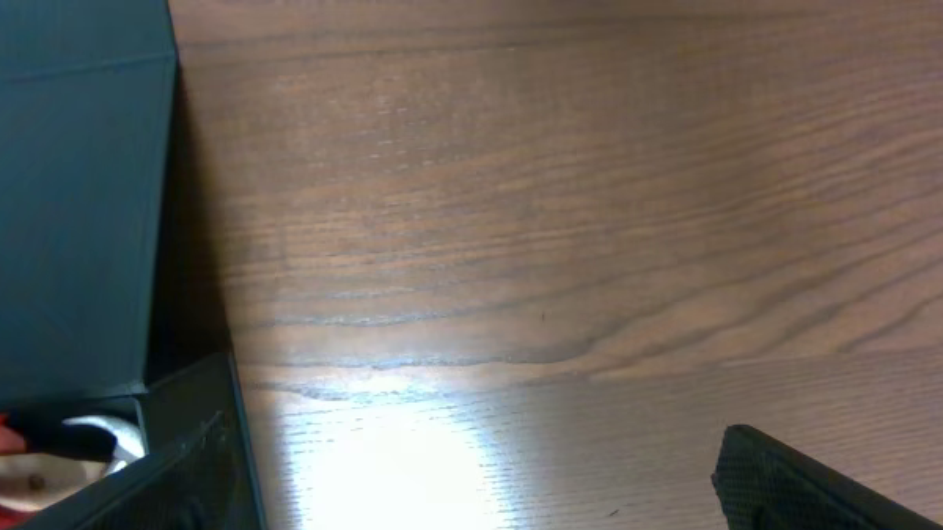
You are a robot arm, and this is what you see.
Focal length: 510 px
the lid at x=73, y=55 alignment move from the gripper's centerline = 22.1 cm left; 6.9 cm up
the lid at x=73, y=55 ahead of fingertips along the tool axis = 23.0 cm
